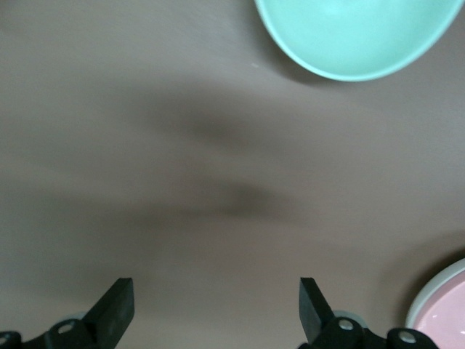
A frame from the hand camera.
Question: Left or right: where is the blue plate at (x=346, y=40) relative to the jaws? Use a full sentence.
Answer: With respect to the fingers, the blue plate is located on the right.

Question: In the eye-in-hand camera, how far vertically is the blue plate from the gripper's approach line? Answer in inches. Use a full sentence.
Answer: Aligning the fingers with the blue plate, as seen in the wrist camera, takes a vertical move of 6.5 inches up.

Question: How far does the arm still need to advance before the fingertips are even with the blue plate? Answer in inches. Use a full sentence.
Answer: The forward offset of the blue plate from the gripper's fingertips along the gripper's axis is 2.7 inches.

